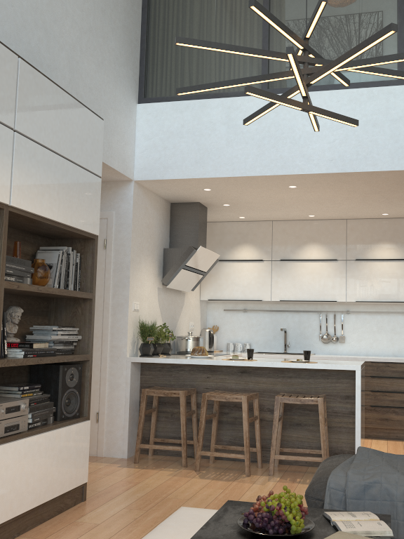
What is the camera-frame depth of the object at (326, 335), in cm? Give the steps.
Opposite edges: (334, 313), (334, 343)
Real span across the view ~ 34.3 cm
Span in the image = 343 - 313 = 30 px
Focal length ~ 620 px
Depth = focal length * real span / span in the image = 620 * 34.3 / 30 = 708.9 cm
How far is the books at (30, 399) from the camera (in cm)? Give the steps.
Opposite edges: (9, 399), (49, 394)
Real span across the view ~ 23.5 cm
Span in the image = sqrt((49 - 9)**2 + (399 - 394)**2) = 40 px
Depth = focal length * real span / span in the image = 620 * 23.5 / 40 = 364.2 cm
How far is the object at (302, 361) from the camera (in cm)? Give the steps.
Opposite edges: (282, 361), (317, 362)
Real span across the view ~ 29.0 cm
Span in the image = sqrt((317 - 282)**2 + (362 - 361)**2) = 35 px
Depth = focal length * real span / span in the image = 620 * 29.0 / 35 = 513.7 cm
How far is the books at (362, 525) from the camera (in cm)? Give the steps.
Opposite edges: (323, 514), (392, 535)
Real span across the view ~ 28.5 cm
Span in the image = sqrt((392 - 323)**2 + (535 - 514)**2) = 72 px
Depth = focal length * real span / span in the image = 620 * 28.5 / 72 = 245.4 cm
